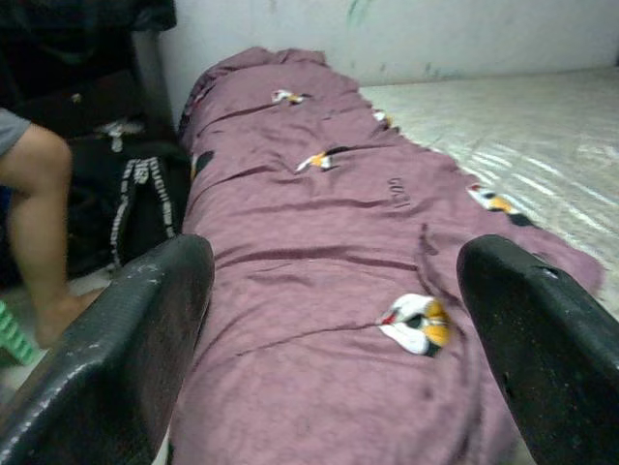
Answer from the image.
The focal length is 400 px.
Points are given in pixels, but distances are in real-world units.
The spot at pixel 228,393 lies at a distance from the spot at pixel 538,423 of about 31.0 cm.
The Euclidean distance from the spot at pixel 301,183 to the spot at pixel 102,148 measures 66.3 cm.
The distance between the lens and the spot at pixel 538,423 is 7.0 cm.
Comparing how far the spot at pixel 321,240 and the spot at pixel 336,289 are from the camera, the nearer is the spot at pixel 336,289.
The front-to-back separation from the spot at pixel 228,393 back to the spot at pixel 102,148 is 70.2 cm.
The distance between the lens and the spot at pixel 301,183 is 68.2 cm.
